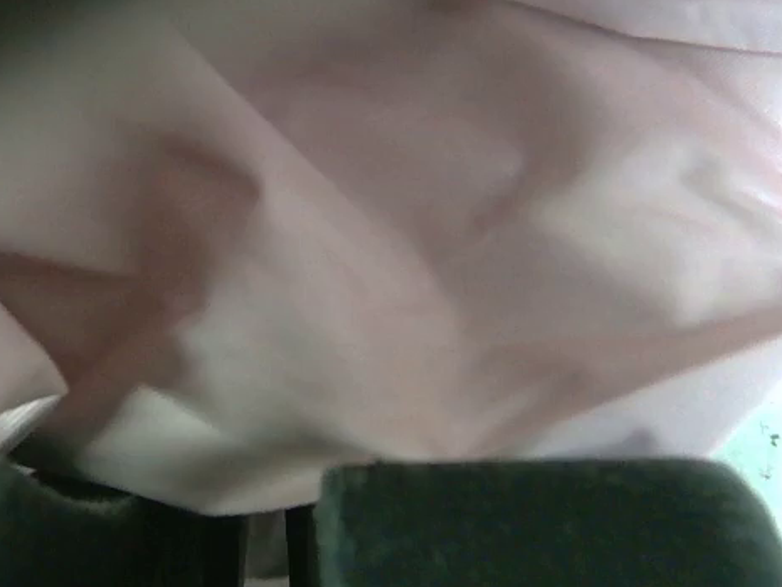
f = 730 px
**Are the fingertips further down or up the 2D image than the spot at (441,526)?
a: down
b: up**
b: up

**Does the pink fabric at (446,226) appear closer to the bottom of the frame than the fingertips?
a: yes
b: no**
b: no

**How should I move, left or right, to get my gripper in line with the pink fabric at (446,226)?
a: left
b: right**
b: right

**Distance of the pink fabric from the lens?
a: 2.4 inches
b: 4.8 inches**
b: 4.8 inches

